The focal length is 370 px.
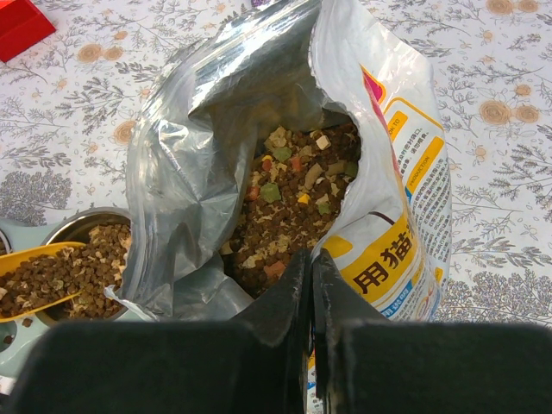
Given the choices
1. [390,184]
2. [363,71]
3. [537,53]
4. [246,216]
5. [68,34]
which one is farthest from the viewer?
[68,34]

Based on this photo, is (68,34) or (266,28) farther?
(68,34)

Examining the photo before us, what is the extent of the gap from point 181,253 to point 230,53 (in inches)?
4.70

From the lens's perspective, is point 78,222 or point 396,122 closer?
point 396,122

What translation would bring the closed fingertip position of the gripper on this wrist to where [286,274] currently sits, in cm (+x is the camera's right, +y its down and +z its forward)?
(-1.1, 0.1, -3.5)

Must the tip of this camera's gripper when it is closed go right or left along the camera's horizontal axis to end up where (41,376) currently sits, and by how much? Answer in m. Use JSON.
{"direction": "left", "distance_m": 0.035}

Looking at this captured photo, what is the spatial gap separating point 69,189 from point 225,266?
331 mm

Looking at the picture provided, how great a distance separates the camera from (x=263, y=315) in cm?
8.2

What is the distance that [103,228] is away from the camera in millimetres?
434

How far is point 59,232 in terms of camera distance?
427mm

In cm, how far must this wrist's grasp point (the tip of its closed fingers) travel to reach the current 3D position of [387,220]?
4.0

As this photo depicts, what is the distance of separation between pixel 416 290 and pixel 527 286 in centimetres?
27.9

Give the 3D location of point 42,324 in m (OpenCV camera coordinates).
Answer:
(-0.227, 0.116, 0.387)

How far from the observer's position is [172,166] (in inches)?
9.82

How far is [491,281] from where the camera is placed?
1.238 feet

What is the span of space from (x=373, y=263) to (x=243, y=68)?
5.28 inches

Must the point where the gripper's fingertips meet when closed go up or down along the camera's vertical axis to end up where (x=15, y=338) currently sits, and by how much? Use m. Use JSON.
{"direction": "down", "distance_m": 0.109}

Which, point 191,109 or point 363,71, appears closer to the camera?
point 363,71

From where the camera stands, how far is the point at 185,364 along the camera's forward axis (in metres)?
0.033

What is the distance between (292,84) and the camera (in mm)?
246

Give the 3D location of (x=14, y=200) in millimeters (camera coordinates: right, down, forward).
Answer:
(-342, -8, 524)

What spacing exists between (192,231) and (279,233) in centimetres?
7.5

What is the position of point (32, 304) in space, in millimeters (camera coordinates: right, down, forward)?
(-227, 91, 371)

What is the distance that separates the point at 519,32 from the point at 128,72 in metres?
0.584

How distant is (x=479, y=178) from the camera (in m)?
0.428

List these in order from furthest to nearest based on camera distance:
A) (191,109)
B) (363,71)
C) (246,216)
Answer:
(246,216)
(191,109)
(363,71)

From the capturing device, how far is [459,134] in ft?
1.496
